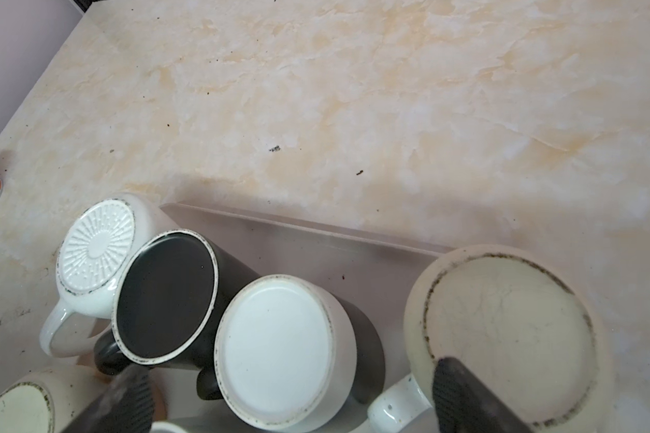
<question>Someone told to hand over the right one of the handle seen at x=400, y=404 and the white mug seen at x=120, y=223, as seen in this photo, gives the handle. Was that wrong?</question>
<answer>no</answer>
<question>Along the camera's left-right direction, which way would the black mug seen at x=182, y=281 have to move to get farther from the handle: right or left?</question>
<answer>left</answer>
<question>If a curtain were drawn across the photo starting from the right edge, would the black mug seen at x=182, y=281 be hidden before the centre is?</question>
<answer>no</answer>
